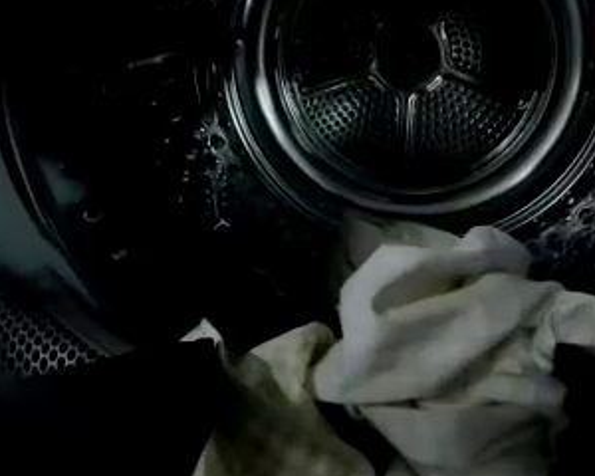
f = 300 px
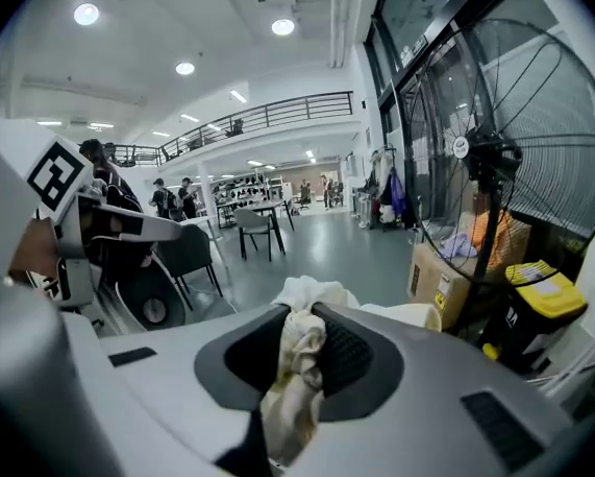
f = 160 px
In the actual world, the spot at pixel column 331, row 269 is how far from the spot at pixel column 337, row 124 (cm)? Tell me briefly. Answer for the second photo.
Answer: Roughly 430.0 cm.
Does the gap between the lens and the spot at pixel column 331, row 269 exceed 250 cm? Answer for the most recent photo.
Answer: No.
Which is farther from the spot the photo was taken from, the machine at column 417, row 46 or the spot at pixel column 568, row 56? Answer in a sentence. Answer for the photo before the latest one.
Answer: The machine at column 417, row 46 is further away.
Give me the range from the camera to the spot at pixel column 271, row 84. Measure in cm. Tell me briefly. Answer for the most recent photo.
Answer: Around 383.5 cm.
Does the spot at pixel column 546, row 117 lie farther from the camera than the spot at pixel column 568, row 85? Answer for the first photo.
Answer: Yes.
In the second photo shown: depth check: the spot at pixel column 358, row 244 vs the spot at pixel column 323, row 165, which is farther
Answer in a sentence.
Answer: My answer is the spot at pixel column 323, row 165.
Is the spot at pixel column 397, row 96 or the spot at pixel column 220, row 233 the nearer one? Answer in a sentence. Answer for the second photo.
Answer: That's the spot at pixel column 397, row 96.
